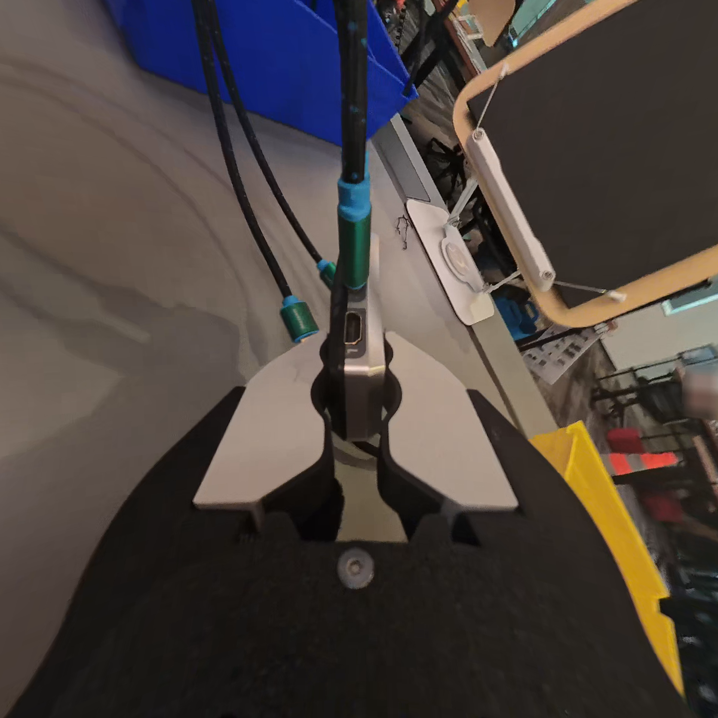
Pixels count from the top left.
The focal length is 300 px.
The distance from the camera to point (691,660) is 1793 millimetres.
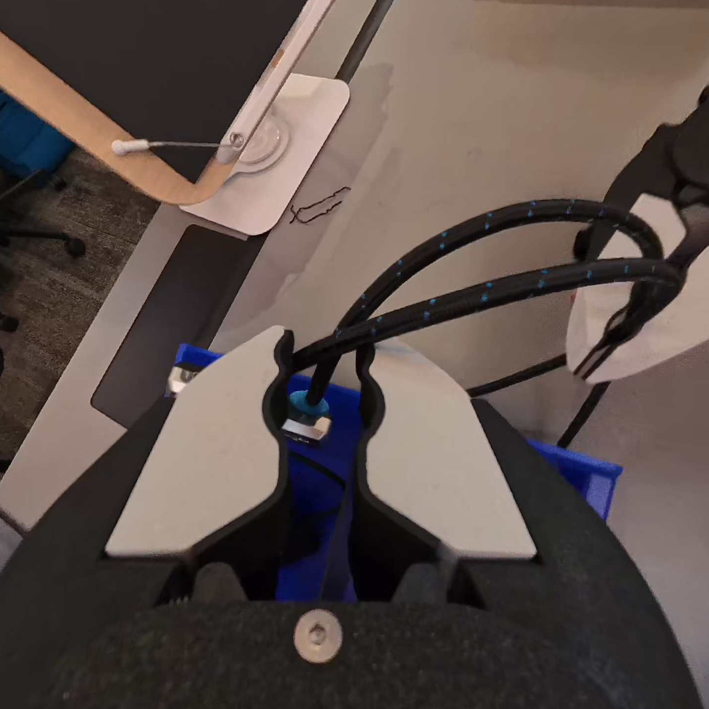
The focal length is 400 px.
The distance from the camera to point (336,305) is 412 millimetres.
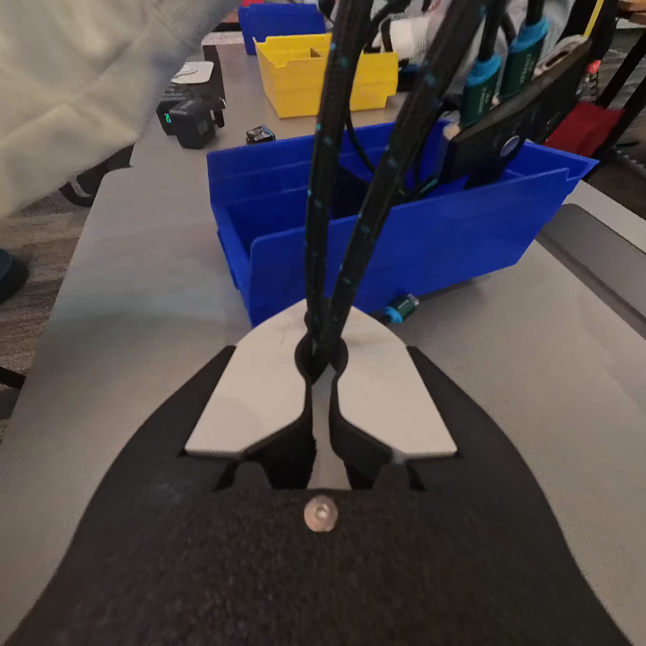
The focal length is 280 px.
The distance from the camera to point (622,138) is 2114 millimetres.
